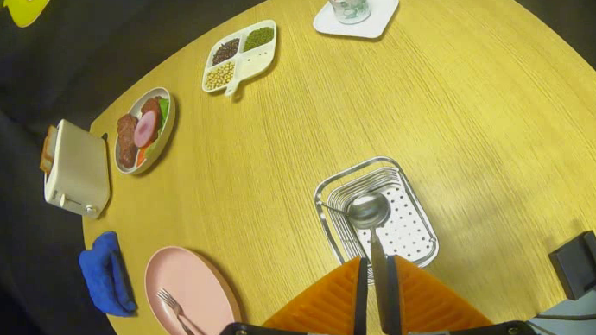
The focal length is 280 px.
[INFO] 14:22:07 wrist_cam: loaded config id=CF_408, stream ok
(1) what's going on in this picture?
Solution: a gripper with orange fingers reaches over a wooden table holding a wire basket, a toaster, a pink plate, a blue cloth and some dishes of food.
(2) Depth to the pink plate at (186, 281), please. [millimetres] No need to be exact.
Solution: About 373 millimetres from the camera.
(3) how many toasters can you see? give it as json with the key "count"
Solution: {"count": 1}
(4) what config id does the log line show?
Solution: CF_408
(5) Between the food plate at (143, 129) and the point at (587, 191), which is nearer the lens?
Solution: the point at (587, 191)
